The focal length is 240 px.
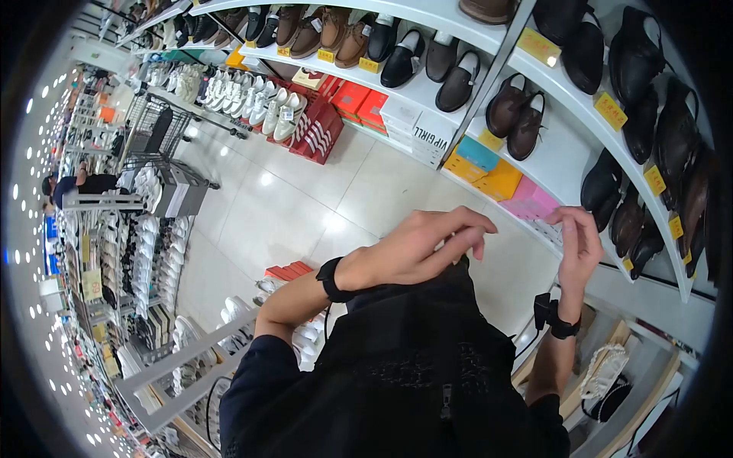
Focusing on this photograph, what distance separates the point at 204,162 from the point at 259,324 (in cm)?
215.0

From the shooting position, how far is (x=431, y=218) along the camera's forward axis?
0.745 feet

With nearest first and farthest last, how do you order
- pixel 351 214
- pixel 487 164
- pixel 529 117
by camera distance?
pixel 529 117 < pixel 487 164 < pixel 351 214

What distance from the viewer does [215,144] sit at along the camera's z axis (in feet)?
5.63

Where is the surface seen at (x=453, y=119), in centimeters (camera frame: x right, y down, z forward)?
(28.4, -35.2, 66.6)

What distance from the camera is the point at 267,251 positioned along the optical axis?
67.53 inches

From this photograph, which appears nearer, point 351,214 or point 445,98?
point 445,98

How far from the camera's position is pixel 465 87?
1.928ft

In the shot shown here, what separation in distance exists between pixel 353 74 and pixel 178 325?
49.22 inches

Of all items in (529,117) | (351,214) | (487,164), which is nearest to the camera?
(529,117)

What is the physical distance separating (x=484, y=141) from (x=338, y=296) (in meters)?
0.65

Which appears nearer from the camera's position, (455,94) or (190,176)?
(455,94)

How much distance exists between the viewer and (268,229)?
1.69 meters

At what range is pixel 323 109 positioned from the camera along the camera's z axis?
1.16 metres

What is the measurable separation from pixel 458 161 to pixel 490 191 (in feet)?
1.08

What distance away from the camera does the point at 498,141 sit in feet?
2.06

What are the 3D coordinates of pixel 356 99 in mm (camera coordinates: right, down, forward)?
(-53, -719, 1176)

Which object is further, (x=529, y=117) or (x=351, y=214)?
(x=351, y=214)

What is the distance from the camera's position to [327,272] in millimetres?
305

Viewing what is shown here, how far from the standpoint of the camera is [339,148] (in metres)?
1.54

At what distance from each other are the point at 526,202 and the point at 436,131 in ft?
1.89

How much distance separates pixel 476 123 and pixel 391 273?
25.54 inches

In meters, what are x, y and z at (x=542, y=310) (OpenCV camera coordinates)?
(0.302, 0.140, 0.300)
